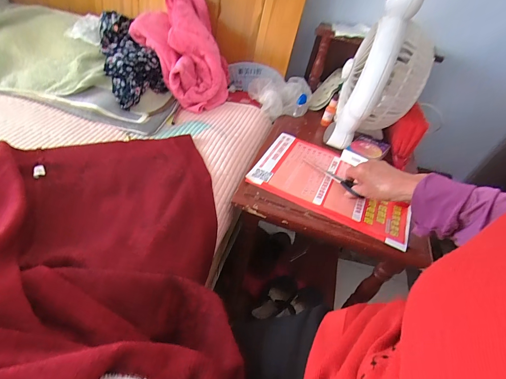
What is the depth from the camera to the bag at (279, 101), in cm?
74.2
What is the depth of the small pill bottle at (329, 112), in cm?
69.6
